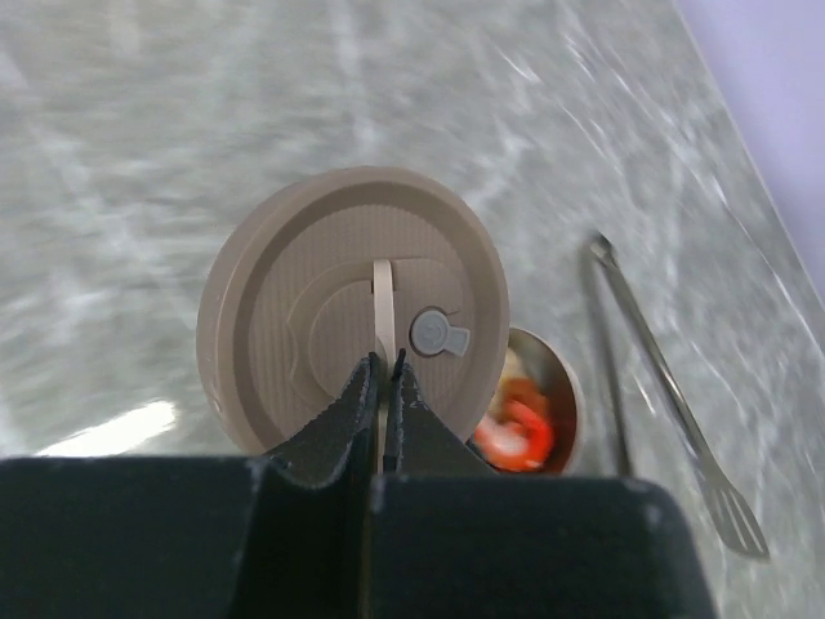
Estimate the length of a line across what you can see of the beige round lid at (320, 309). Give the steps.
Actual size ≈ 10.6 cm
Edges: (199, 317), (507, 297)
Size in pixels = sqrt((507 - 199)^2 + (317 - 297)^2) = 309 px
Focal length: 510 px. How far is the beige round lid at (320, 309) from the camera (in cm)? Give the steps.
Distance from the camera = focal length * actual size / size in pixels = 510 * 10.6 / 309 = 17.5 cm
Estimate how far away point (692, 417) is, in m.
0.391
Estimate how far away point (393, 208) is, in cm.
17.3
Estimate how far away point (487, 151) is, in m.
0.393
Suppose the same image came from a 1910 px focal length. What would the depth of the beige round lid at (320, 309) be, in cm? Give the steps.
Distance from the camera = focal length * actual size / size in pixels = 1910 * 10.6 / 309 = 65.5 cm
